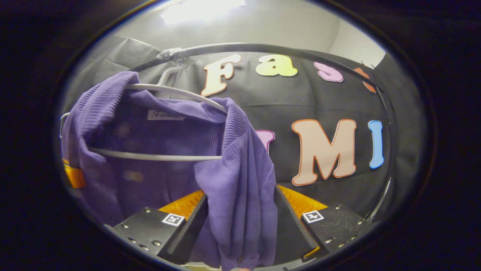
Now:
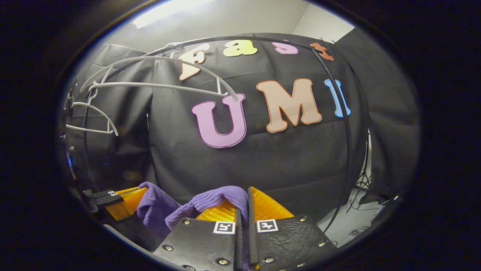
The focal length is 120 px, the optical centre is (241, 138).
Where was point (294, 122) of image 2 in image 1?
[325, 176]
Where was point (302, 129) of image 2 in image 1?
[330, 182]
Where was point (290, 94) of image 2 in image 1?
[330, 140]
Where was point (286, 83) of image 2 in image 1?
[326, 124]
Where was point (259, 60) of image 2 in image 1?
[298, 87]
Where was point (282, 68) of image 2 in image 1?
[324, 101]
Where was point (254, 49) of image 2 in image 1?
[294, 70]
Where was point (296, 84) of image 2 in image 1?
[339, 126]
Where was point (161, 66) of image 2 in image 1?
[185, 74]
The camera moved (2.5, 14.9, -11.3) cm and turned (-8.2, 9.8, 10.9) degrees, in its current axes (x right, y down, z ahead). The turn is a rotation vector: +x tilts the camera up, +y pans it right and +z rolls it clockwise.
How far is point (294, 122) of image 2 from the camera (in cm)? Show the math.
Match in image 1: (325, 176)
Lens distortion: too large to triangulate
Estimated depth ≈ 57.8 cm
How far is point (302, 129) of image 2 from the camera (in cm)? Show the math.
Match in image 1: (330, 182)
Lens distortion: too large to triangulate
Estimated depth ≈ 57.9 cm
